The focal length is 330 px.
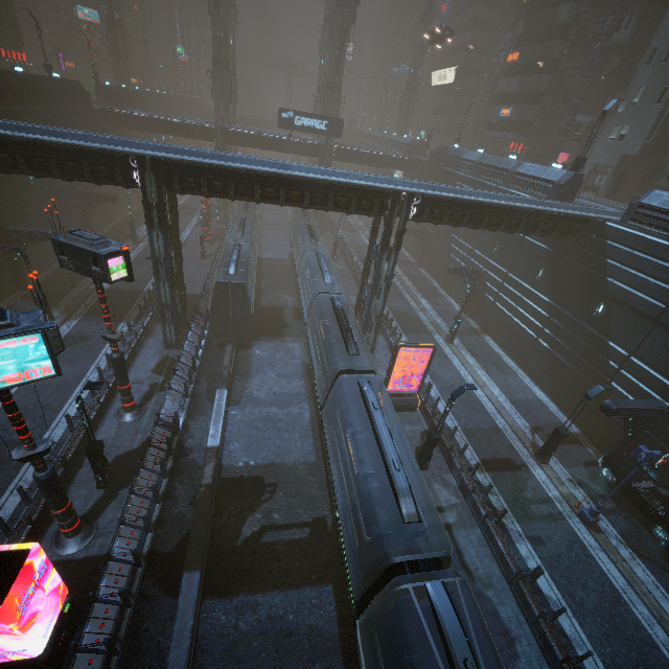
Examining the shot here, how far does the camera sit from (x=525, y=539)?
15.3 meters

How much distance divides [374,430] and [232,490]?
8431 mm

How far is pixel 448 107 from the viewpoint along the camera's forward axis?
210ft

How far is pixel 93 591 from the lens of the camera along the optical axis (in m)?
10.5

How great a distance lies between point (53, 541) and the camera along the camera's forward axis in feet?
40.7

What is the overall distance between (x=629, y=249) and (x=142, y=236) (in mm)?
44588

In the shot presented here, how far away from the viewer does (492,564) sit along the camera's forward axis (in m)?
14.2

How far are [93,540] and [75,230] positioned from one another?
11899 millimetres

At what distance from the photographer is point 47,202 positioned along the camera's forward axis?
29188 millimetres

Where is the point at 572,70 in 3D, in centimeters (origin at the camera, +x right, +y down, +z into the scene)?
(2544, -2823, 3578)

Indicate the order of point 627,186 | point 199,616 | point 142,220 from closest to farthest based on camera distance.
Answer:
point 199,616 → point 627,186 → point 142,220

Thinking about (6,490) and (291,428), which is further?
(291,428)

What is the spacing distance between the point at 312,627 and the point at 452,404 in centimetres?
1025

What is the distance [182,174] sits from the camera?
56.9 ft

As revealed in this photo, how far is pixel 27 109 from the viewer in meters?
26.2

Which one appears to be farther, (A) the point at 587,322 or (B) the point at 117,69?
(B) the point at 117,69

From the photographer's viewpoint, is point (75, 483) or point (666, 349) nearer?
point (75, 483)

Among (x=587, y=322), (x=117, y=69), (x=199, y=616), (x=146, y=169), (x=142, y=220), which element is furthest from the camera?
(x=117, y=69)

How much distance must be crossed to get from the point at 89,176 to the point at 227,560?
18672 mm

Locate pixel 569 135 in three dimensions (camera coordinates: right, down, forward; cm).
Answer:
(2710, -2299, 3862)

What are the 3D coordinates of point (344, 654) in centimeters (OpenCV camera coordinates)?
(35, 1138, 1188)

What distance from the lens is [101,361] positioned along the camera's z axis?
20.8 metres

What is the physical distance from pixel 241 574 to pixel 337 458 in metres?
5.88
